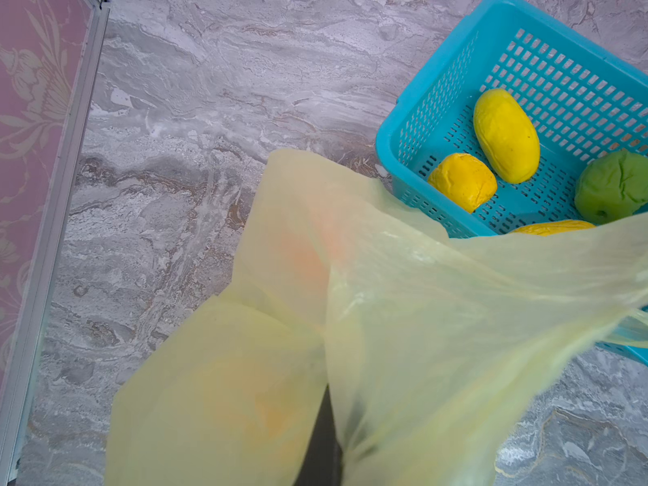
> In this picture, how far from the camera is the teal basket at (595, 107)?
0.320m
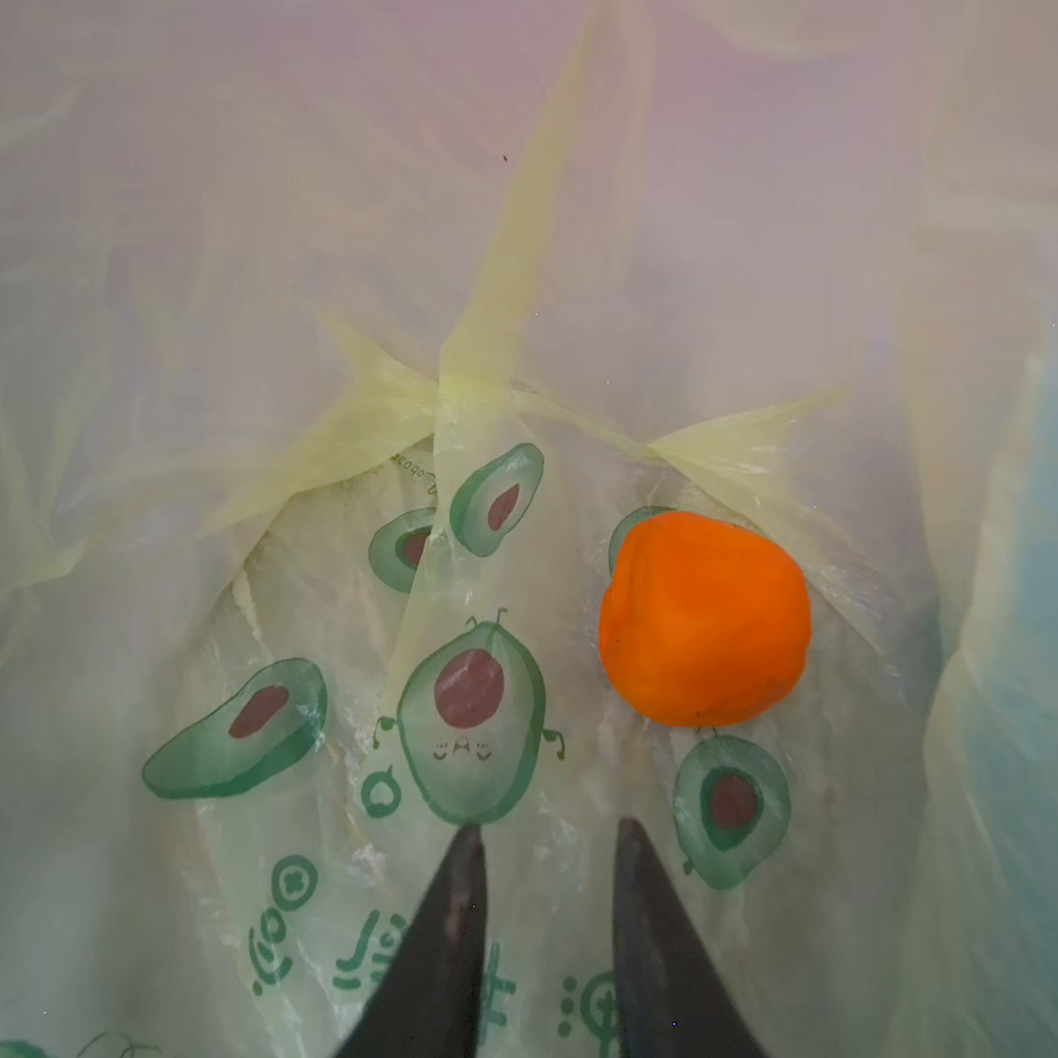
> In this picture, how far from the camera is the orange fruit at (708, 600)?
0.204m
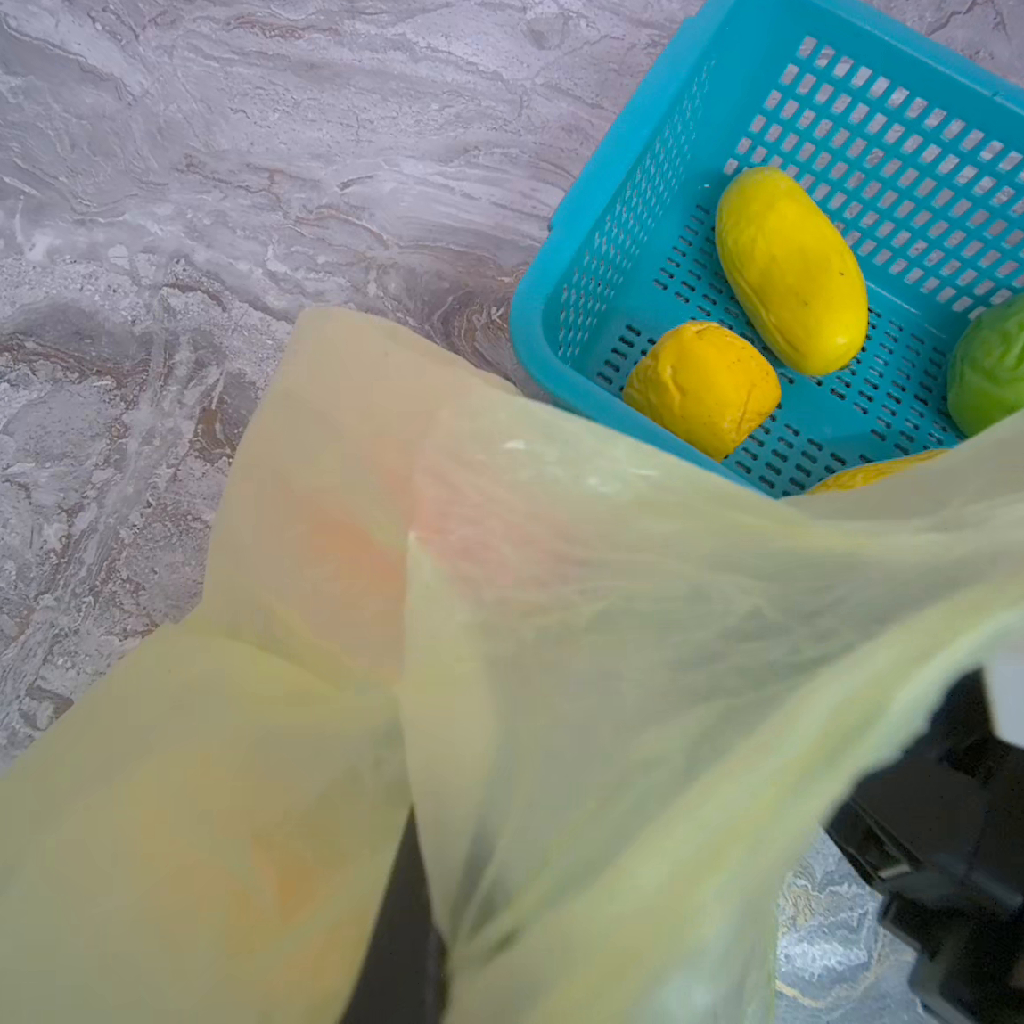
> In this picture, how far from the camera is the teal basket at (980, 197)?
0.324m
